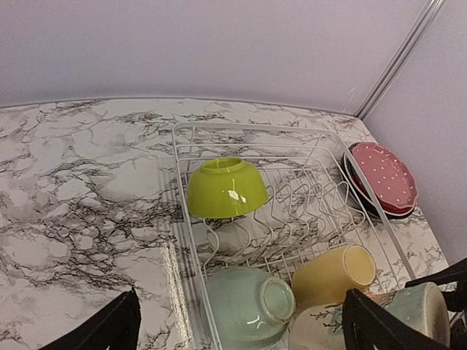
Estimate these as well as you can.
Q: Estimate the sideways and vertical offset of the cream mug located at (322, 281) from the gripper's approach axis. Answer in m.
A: 0.101 m to the right and 0.139 m down
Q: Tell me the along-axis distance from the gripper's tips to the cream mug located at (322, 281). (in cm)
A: 13.5 cm
